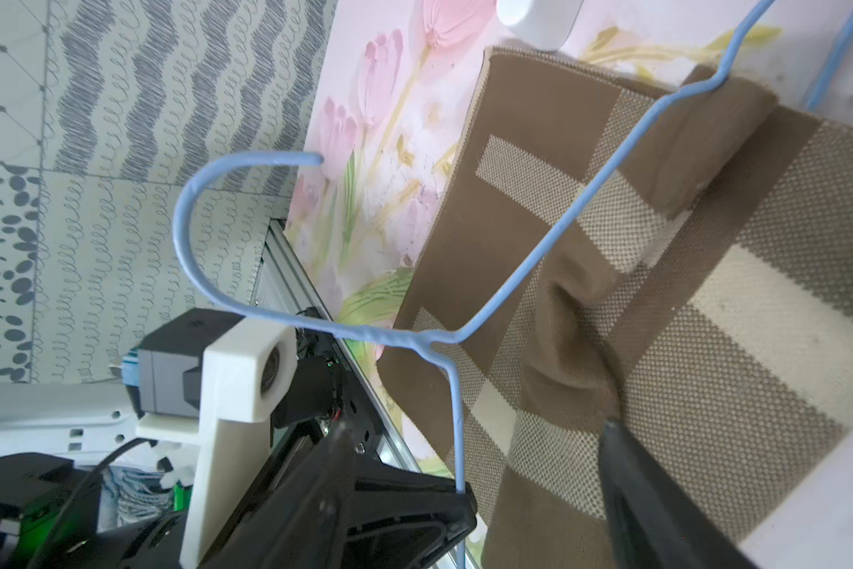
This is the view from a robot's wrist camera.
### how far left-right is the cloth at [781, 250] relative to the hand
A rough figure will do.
For the fingers to line up with the cloth at [781, 250], the hand should shift 13 cm to the right.

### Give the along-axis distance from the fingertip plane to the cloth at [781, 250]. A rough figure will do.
The gripper's remaining advance to be level with the cloth at [781, 250] is 7 cm.

